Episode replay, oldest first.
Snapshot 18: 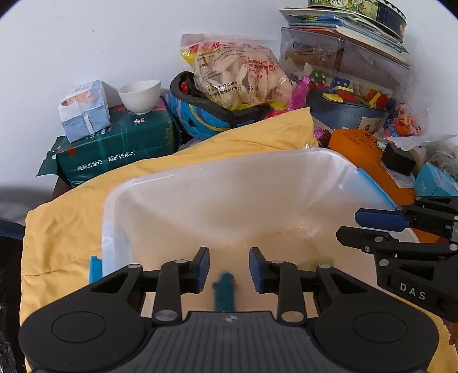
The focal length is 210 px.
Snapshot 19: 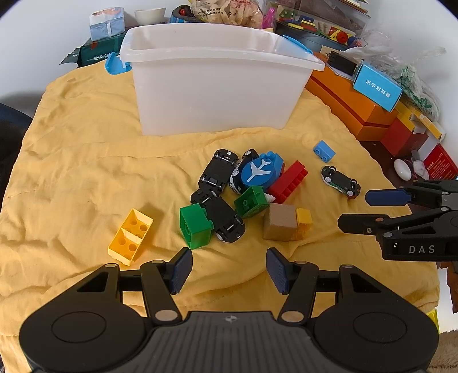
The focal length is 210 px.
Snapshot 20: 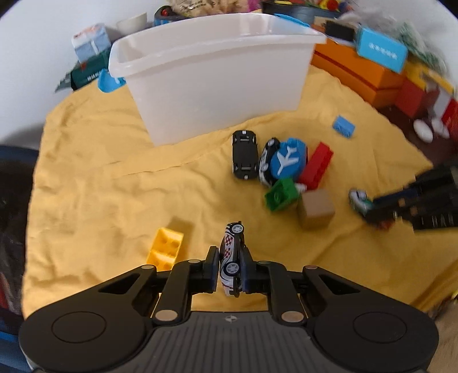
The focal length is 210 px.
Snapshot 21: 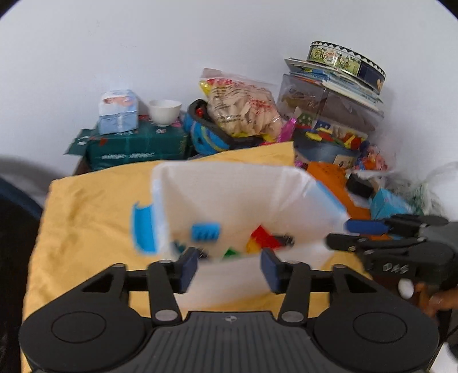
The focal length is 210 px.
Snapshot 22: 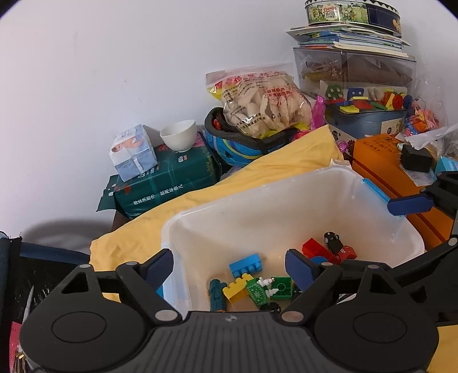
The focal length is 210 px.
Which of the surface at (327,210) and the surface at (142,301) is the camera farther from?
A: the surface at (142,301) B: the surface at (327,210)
B

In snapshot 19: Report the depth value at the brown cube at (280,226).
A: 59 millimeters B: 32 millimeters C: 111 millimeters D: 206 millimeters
D

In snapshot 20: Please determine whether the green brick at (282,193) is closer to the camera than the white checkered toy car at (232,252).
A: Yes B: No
B

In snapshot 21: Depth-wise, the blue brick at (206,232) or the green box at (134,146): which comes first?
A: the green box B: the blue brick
B

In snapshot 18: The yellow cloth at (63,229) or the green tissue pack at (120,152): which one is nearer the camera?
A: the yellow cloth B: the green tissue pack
A

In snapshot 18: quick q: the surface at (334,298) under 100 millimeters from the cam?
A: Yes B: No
A

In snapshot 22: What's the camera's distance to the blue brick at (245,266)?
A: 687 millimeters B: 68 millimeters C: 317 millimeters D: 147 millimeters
C

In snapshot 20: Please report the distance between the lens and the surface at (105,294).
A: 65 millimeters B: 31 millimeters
A

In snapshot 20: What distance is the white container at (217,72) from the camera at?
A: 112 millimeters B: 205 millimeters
B

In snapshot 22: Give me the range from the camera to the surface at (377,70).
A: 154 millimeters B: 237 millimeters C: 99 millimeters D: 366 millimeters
D

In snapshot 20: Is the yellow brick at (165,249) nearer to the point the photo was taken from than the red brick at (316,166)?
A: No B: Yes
B

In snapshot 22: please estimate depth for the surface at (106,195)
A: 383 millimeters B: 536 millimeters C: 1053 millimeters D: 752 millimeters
B

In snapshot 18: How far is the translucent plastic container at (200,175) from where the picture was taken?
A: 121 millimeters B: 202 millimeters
B

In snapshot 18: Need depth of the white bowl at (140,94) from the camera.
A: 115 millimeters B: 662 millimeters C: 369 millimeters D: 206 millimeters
C

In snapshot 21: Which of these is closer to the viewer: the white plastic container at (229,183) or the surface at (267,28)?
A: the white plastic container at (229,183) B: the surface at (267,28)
A

